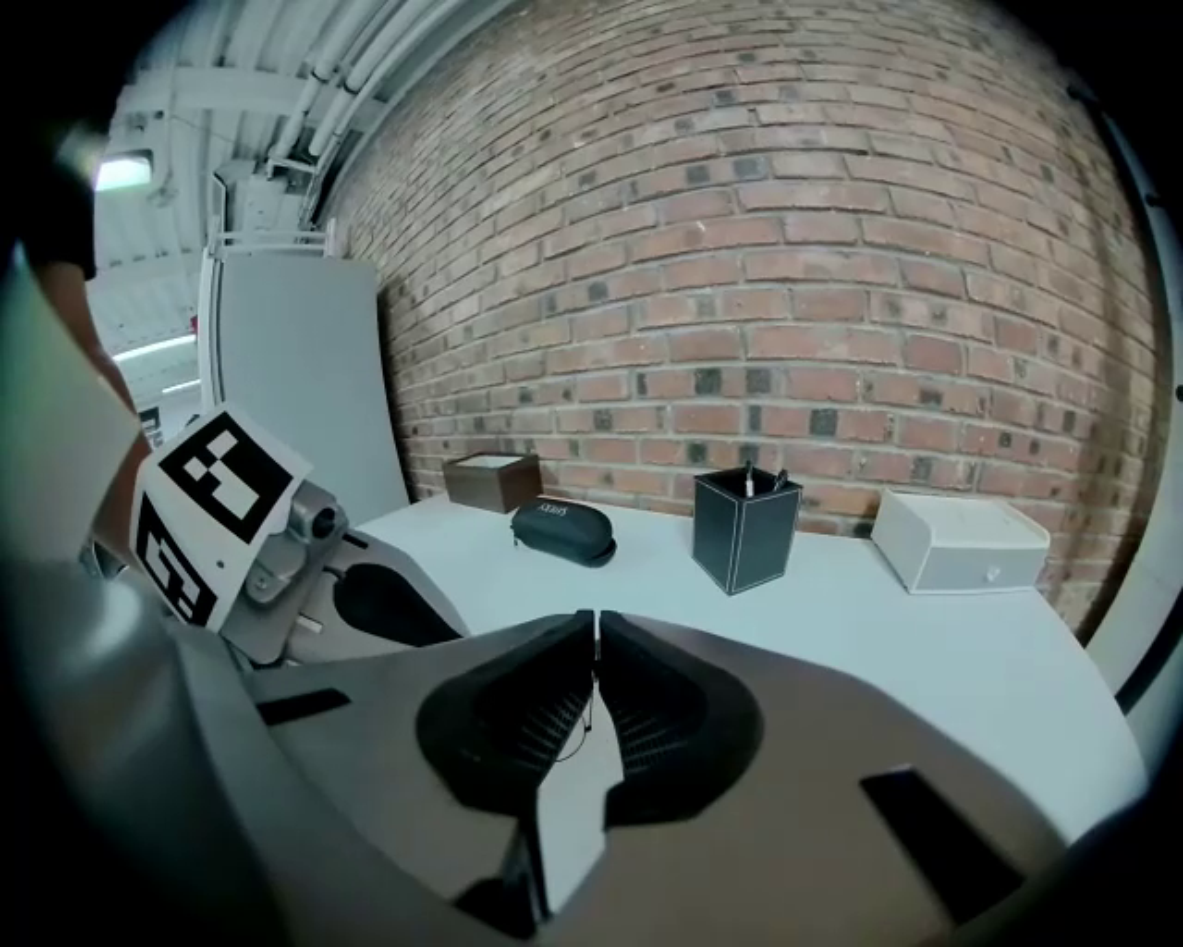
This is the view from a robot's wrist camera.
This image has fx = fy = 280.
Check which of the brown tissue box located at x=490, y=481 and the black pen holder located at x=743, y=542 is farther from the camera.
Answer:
brown tissue box
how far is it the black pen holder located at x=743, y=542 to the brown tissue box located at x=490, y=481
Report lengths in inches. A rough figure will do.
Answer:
18
